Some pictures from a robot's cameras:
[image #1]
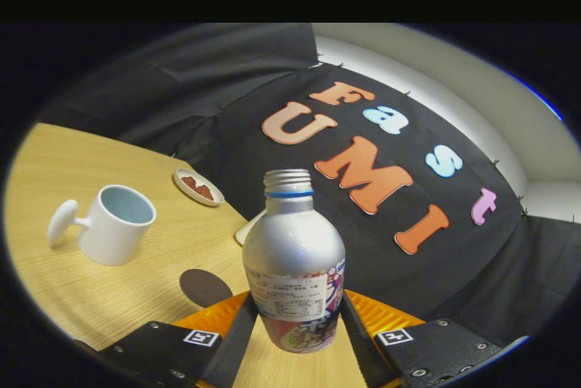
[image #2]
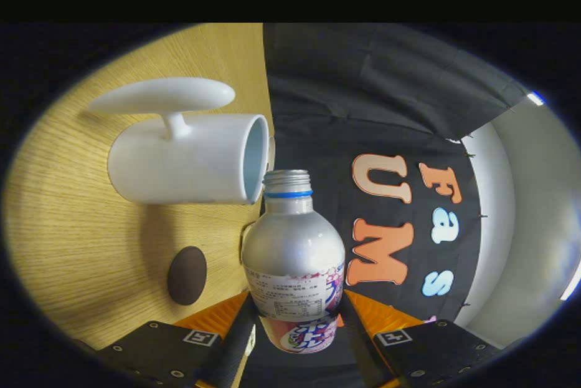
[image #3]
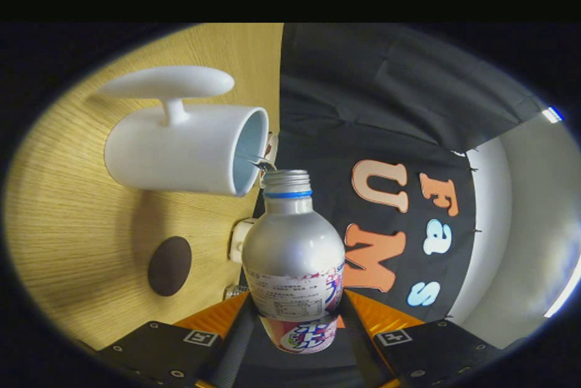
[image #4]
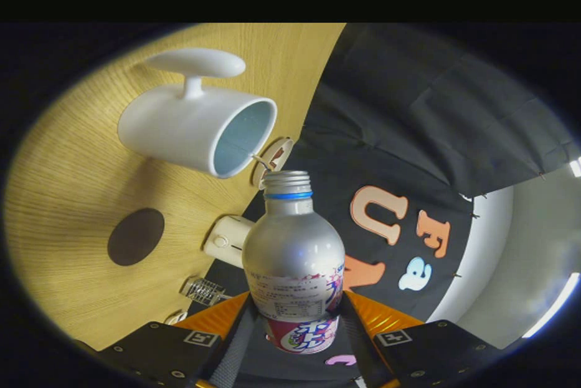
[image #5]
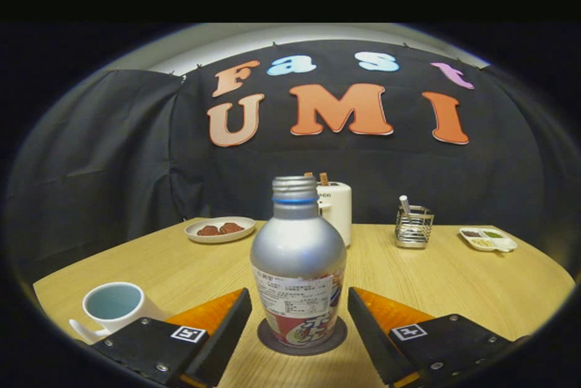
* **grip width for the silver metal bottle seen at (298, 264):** 67 mm
